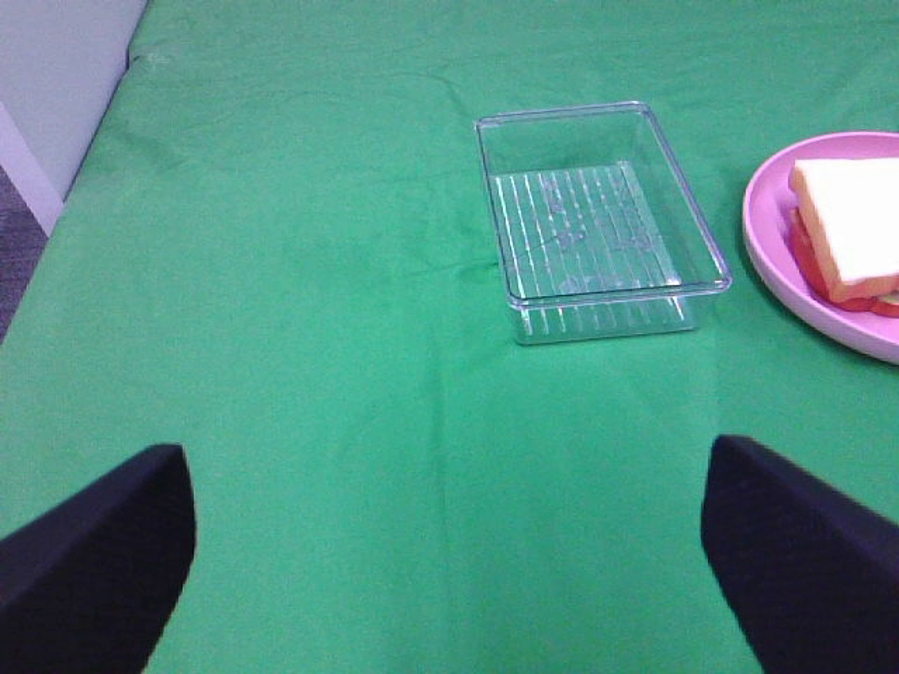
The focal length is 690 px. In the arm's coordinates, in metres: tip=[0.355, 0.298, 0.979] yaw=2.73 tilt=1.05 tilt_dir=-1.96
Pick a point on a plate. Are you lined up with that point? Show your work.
Plate: at (868, 333)
Spot straight below the gripper: below the image
Gap right in the image ≈ 0.241 m
Gap up in the image ≈ 0.190 m
Image right, in the arm's axes = (cos(yaw), sin(yaw)) = (cos(2.73), sin(2.73)) = (-0.916, 0.400)
Image up, in the arm's axes = (-sin(yaw), cos(yaw)) = (-0.400, -0.916)
Move = gap right · image right + gap up · image up = 0.241 · (-0.916, 0.400) + 0.190 · (-0.400, -0.916) = (-0.297, -0.078) m
New position = tip + move = (0.355, 0.298) + (-0.297, -0.078) = (0.058, 0.220) m
Length of the move = √((-0.297)² + (-0.078)²) = 0.307 m
Lined up (within 0.02 m)? 0.307 ≥ 0.02, so no
